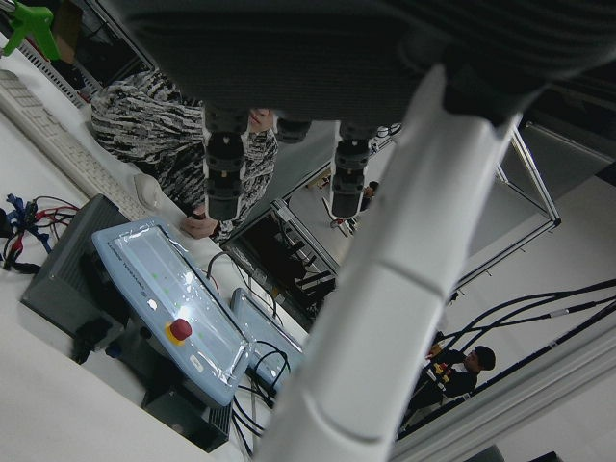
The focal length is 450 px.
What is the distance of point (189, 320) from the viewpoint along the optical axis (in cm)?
66.7

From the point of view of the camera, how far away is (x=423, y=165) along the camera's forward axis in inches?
2.91

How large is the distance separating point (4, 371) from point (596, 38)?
477 mm

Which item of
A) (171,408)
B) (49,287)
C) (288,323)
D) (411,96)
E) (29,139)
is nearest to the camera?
(411,96)

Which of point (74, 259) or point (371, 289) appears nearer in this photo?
point (371, 289)

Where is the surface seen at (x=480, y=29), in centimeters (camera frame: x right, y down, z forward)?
(2.5, -3.0, 6.6)

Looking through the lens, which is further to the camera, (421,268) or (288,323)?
(288,323)

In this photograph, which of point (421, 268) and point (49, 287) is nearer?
point (421, 268)

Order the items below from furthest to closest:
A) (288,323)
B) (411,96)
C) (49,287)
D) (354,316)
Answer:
(288,323), (49,287), (411,96), (354,316)

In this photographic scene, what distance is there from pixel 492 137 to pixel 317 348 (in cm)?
4.6

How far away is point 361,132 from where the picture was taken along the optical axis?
18.7 centimetres

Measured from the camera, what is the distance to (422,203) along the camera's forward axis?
0.072m

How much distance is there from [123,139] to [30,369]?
674 mm

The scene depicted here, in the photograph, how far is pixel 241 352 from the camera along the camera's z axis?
2.448 feet

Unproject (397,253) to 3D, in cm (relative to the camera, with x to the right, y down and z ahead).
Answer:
(1.4, 0.4, 7.1)

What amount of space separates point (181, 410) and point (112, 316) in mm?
162

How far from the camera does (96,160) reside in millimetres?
902

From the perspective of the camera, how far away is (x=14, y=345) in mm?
414

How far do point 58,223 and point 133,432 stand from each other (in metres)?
0.381

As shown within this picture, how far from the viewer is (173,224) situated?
1.057m

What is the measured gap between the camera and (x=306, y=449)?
0.218 feet

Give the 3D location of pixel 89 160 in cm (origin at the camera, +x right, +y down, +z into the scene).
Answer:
(-43.1, -13.5, 87.0)
